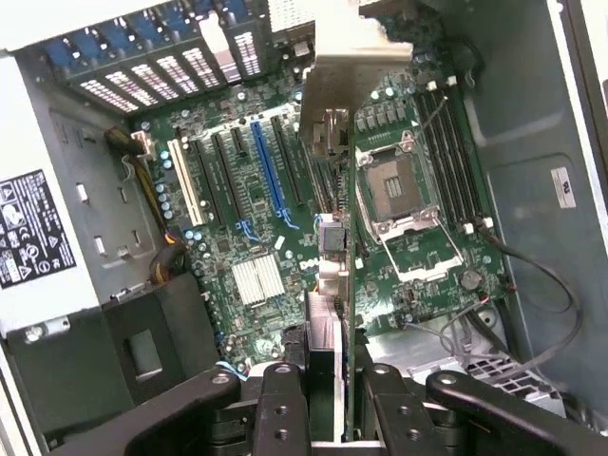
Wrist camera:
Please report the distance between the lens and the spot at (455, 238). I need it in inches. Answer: roughly 15.1 inches
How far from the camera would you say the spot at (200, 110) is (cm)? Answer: roughly 37.1 centimetres
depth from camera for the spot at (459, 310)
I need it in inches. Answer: roughly 15.3 inches
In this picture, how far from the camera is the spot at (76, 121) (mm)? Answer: roughly 276 millimetres
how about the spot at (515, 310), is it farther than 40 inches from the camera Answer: nope
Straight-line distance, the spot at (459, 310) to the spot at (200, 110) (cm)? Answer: roughly 33.4 centimetres
